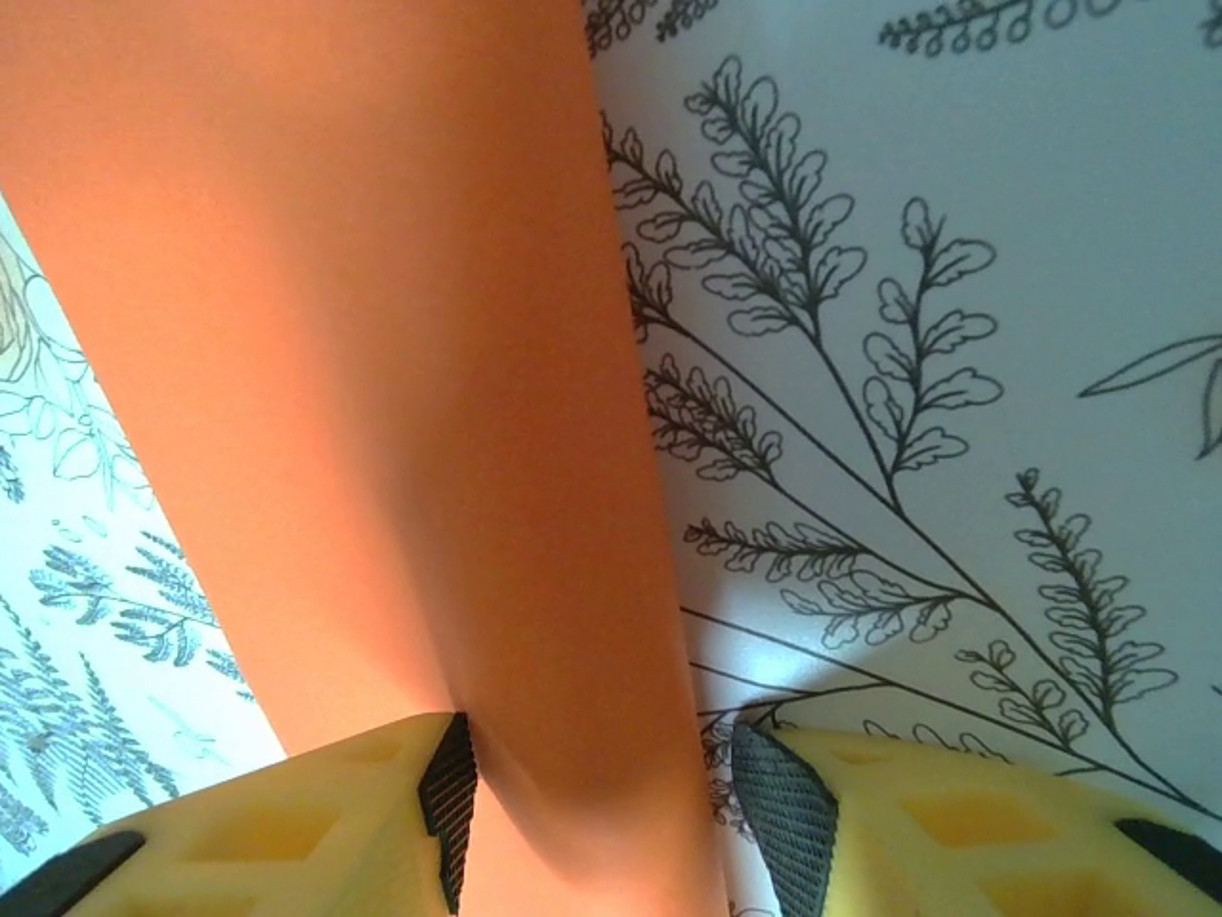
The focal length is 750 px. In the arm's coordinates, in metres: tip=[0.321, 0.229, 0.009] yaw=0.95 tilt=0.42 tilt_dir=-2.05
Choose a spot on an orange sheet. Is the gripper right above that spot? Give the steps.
Orange sheet: pixel (319, 228)
Going straight down, the gripper lands at: (626, 742)
Gap right in the image ≈ -0.030 m
Gap up in the image ≈ 0.062 m
Image right, in the arm's axes = (cos(yaw), sin(yaw)) = (cos(0.95), sin(0.95)) = (0.582, 0.813)
Image up, in the arm's axes = (-sin(yaw), cos(yaw)) = (-0.813, 0.582)
Move = gap right · image right + gap up · image up = -0.030 · (0.582, 0.813) + 0.062 · (-0.813, 0.582) = (-0.068, 0.012) m
Target = tip + move = (0.321, 0.229) + (-0.068, 0.012) = (0.253, 0.241) m
Length of the move = √((-0.068)² + 0.012²) = 0.069 m
Lined up (within 0.02 m)? 0.069 ≥ 0.02, so no
